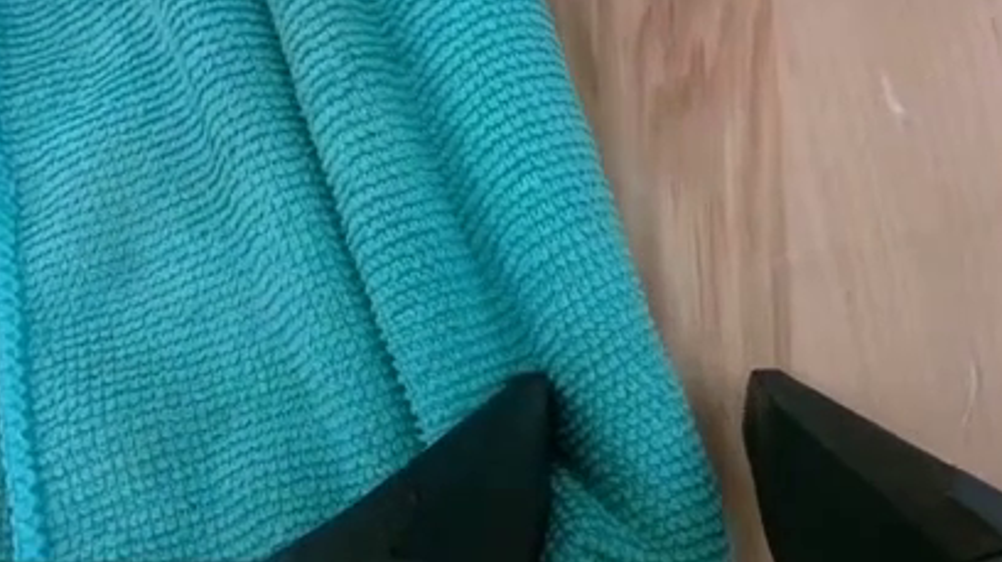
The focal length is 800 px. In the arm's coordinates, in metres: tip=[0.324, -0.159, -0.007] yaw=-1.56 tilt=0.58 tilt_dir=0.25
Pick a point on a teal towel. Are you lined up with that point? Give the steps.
Teal towel: at (239, 67)
Where the gripper would land: (645, 409)
Offset right in the picture ≈ -0.062 m
Offset up in the picture ≈ 0.054 m
Picture right, in the arm's axes = (cos(yaw), sin(yaw)) = (cos(-1.56), sin(-1.56)) = (0.011, -1.000)
Picture up, in the arm's axes = (-sin(yaw), cos(yaw)) = (1.000, 0.011)
Move = offset right × picture right + offset up × picture up = -0.062 × (0.011, -1.000) + 0.054 × (1.000, 0.011) = (0.053, 0.063) m
New position = tip + move = (0.324, -0.159) + (0.053, 0.063) = (0.377, -0.096) m
Distance to move = √(0.053² + 0.063²) = 0.082 m
Lined up (within 0.02 m)? 0.082 ≥ 0.02, so no
